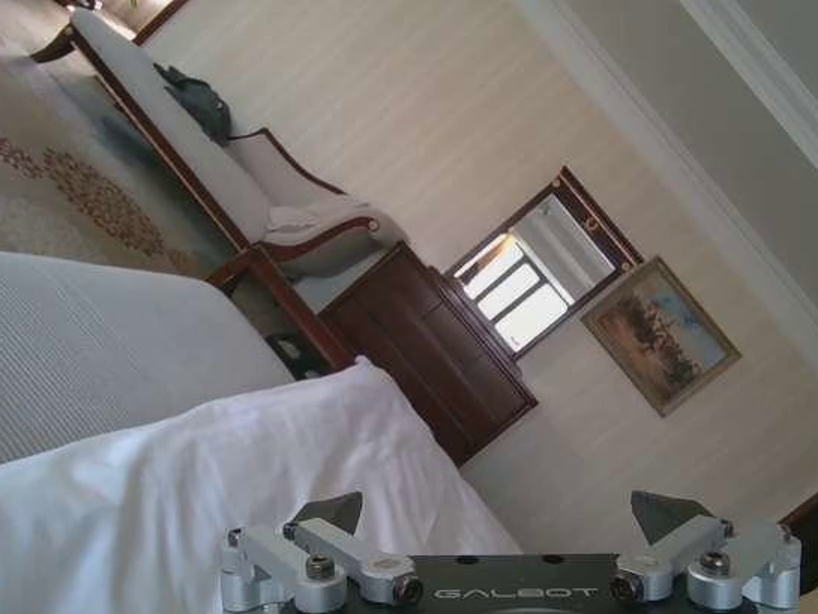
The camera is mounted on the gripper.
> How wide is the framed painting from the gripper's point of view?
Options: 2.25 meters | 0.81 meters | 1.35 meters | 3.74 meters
0.81 meters
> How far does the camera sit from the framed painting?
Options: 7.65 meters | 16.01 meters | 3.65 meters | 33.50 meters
3.65 meters
